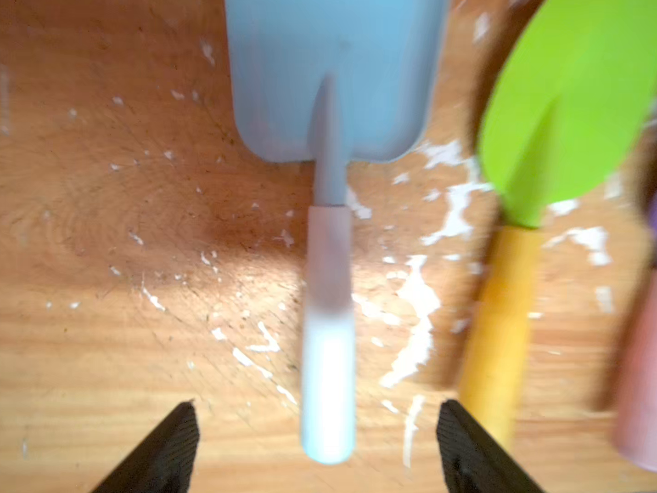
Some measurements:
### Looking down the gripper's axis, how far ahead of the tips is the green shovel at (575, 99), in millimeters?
78

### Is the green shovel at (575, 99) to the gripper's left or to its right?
right

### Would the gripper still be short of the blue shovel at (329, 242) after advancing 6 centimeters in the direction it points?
no

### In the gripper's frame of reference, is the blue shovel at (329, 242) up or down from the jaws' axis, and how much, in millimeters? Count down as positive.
-33

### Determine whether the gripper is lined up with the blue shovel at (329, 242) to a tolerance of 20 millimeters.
no

